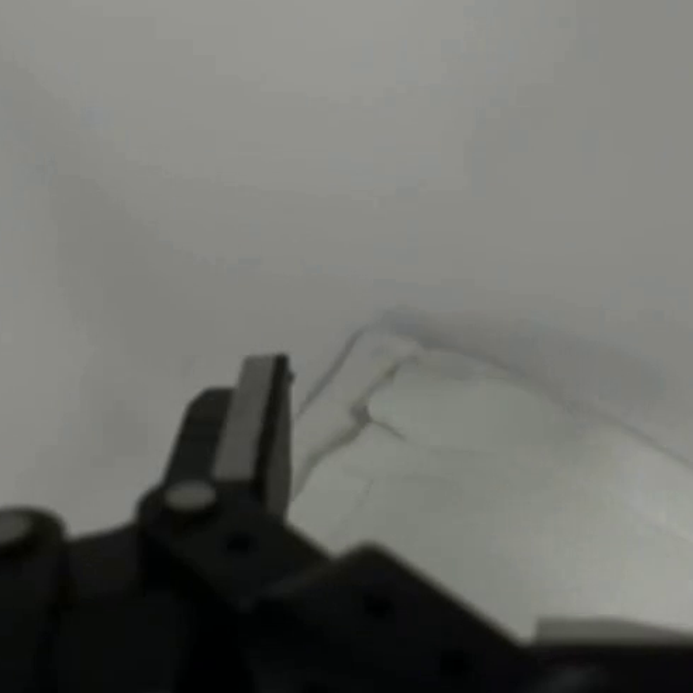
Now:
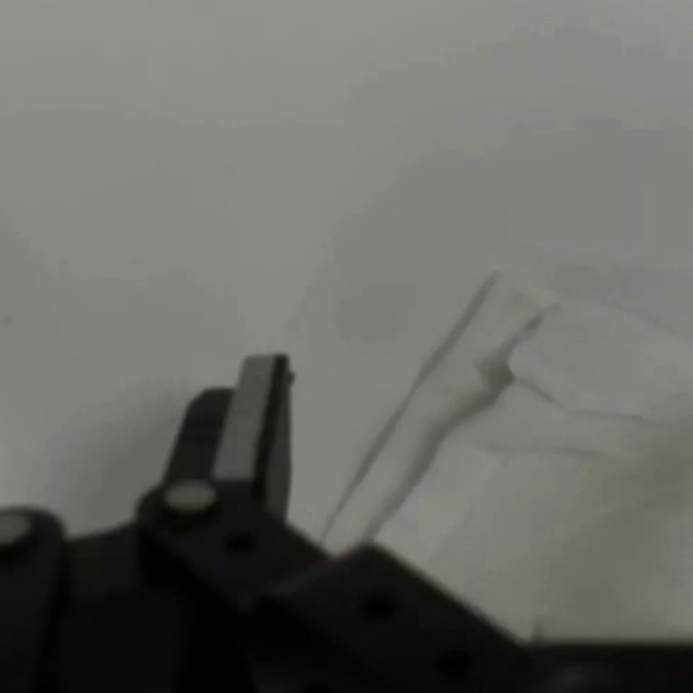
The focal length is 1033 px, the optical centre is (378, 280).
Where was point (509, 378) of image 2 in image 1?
[367, 418]
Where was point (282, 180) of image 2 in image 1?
[164, 250]
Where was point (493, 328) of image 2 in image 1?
[359, 374]
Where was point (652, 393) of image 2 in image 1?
[501, 432]
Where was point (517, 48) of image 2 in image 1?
[375, 137]
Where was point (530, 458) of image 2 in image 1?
[391, 485]
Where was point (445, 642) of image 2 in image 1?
on the gripper
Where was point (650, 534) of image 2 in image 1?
[501, 550]
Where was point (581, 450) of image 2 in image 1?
[437, 479]
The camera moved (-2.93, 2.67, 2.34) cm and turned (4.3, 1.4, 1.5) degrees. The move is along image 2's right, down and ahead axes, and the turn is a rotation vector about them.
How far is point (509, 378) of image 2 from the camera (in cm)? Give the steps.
Match in image 1: (367, 418)
Lens distortion: small
Corrected for the turn = (367, 418) rotated by (-4.3, -1.4, -1.5) degrees = (346, 499)
Shift in x = 346 − 509 = -163 px
Pixels from centre = 346 − 378 = -32 px
Depth = (focal length × move right − pixels from centre × move ahead) ÷ shift = (1033 × (-2.93) − (-32) × 2.34) ÷ (-163) = (-3026.69 − (-74.88)) ÷ (-163) = -2951.81 ÷ (-163) = 18.1 cm
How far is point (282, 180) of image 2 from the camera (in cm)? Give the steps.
Match in image 1: (164, 250)
Lens distortion: small
Corrected for the turn = (164, 250) rotated by (-4.3, -1.4, -1.5) degrees = (138, 334)
Shift in y = 334 − 180 = 154 px
Pixels from centre = 334 − 280 = 54 px
Depth = (focal length × move down − pixels from centre × move ahead) ÷ shift = (1033 × 2.67 − 54 × 2.34) ÷ 154 = (2758.11 − 126.36) ÷ 154 = 2631.75 ÷ 154 = 17.1 cm
